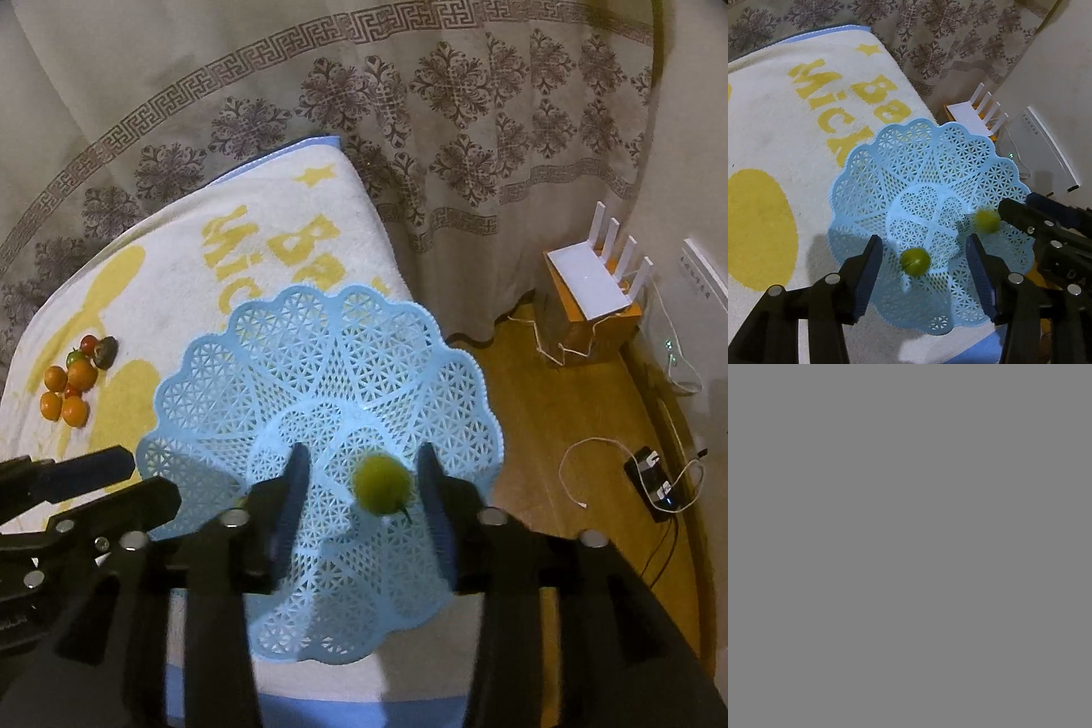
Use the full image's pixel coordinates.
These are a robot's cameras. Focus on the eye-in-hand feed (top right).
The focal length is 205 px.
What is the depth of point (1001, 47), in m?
0.69
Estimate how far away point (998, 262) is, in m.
0.09
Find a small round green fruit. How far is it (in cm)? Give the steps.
Pixel: (915, 262)
Endpoints: (902, 268), (929, 255)
Span in pixels = sqrt((929 - 902)**2 + (268 - 255)**2) = 30 px
Physical span ~ 2.9 cm
Depth = focal length * physical span / span in pixels = 205 * 2.9 / 30 = 19.8 cm
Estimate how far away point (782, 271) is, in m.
0.17
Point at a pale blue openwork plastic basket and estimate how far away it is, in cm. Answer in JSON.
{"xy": [926, 153], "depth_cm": 23.9}
